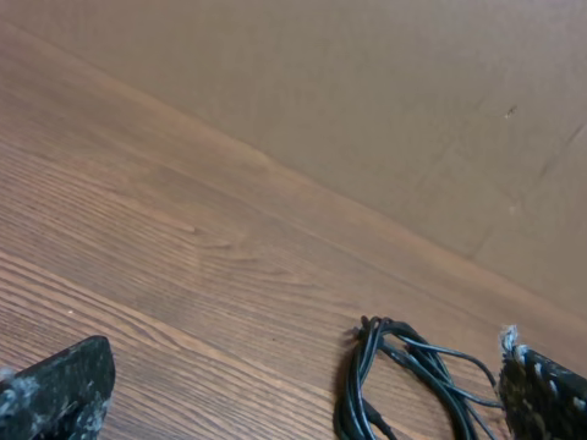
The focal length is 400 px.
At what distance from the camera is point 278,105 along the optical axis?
57.6 cm

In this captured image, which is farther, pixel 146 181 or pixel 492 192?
pixel 492 192

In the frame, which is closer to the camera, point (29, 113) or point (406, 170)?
point (29, 113)

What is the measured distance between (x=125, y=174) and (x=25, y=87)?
0.174m

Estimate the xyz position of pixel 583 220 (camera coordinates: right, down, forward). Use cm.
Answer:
(45.3, 0.1, 59.3)

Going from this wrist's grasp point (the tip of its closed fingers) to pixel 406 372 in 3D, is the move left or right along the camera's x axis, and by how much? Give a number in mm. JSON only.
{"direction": "right", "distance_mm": 101}

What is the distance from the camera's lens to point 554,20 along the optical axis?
0.480 metres

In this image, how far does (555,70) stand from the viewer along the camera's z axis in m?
0.505

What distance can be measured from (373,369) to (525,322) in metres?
0.334

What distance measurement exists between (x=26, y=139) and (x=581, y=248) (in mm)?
765

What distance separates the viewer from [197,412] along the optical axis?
0.251 m

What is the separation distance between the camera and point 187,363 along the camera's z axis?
0.903ft

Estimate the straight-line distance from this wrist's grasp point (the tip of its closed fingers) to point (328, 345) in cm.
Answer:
26.5

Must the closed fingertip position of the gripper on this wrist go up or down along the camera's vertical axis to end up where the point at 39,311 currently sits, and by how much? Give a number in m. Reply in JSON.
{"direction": "down", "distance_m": 0.024}

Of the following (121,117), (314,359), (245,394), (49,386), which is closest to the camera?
(49,386)

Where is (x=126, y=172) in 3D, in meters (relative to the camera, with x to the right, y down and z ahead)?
(-0.173, -0.049, 0.420)

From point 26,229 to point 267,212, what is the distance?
24.5 centimetres

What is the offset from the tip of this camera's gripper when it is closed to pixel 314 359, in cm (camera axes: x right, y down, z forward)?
(1.4, 8.2, 23.2)

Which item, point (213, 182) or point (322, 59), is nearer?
point (213, 182)

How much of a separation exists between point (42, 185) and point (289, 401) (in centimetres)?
27.5

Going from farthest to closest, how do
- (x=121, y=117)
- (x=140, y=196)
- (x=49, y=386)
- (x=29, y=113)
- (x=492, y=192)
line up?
(x=492, y=192) > (x=121, y=117) > (x=29, y=113) > (x=140, y=196) > (x=49, y=386)

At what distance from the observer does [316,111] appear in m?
0.573

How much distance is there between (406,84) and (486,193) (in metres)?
0.209

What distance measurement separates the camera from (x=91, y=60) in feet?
1.908

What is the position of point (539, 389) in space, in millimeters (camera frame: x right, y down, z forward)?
(50, 34, 78)

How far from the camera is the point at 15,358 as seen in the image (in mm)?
231

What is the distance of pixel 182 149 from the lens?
0.513 m
